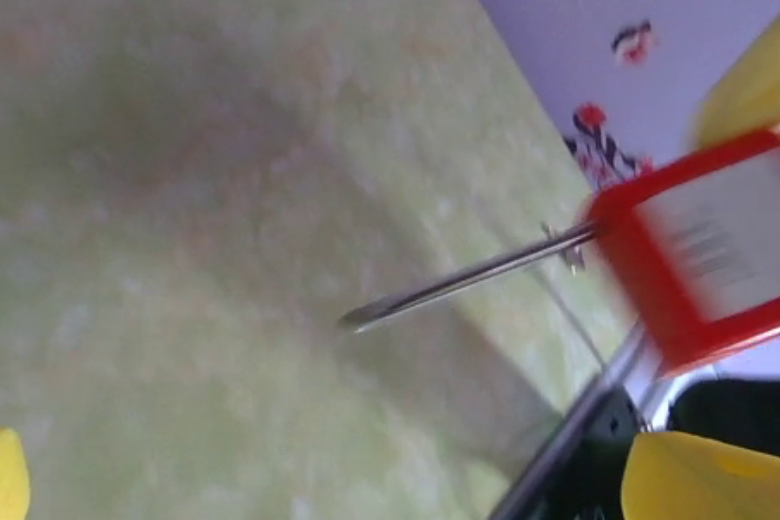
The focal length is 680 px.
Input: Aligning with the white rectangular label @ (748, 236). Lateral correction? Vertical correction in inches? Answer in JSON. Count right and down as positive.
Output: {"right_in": 3.2, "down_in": -0.2}
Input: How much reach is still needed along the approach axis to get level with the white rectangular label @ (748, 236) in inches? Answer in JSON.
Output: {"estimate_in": 1.7}
